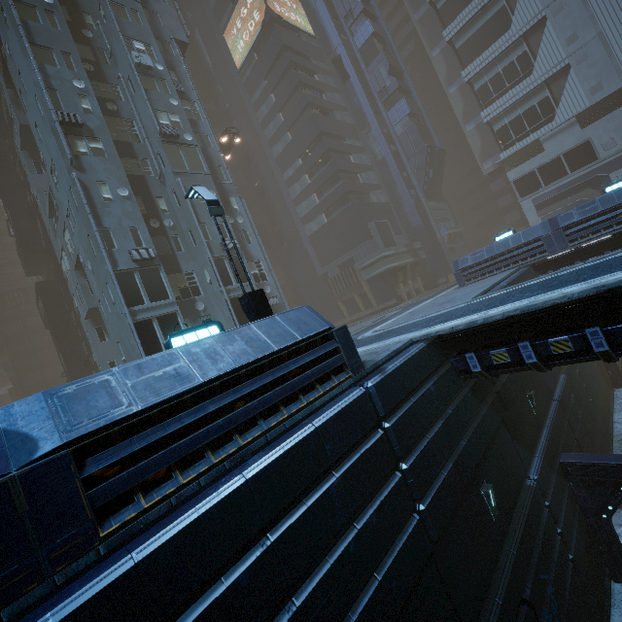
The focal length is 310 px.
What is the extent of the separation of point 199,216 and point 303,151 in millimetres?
23916

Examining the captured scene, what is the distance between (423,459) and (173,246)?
20478 millimetres

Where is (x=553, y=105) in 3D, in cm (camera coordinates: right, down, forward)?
(2797, -2371, 3588)

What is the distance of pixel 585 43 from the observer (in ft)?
107

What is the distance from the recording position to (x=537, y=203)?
38500mm

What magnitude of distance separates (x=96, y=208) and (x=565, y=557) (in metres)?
25.9

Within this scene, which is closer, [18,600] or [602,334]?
[18,600]

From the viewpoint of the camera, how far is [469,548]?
751cm

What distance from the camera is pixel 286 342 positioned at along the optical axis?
20.9 ft

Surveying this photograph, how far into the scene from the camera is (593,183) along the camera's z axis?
114 ft

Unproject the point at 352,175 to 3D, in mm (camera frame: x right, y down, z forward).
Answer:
(5329, -17492, 40125)

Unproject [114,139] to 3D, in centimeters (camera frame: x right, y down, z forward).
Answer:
(-1356, -1182, 2142)

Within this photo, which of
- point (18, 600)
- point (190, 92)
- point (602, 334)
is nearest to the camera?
point (18, 600)

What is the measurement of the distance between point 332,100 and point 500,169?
2559cm

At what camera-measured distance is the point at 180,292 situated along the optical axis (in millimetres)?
21062

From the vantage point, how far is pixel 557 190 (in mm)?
37000

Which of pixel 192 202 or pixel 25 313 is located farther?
pixel 25 313

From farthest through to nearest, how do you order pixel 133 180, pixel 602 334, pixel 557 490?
pixel 133 180
pixel 557 490
pixel 602 334

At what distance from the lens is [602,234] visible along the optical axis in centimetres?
1731

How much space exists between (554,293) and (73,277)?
28650 mm

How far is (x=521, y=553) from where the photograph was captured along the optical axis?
8.50 meters

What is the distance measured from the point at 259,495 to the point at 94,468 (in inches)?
85.4

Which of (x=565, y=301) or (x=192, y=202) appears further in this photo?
(x=192, y=202)
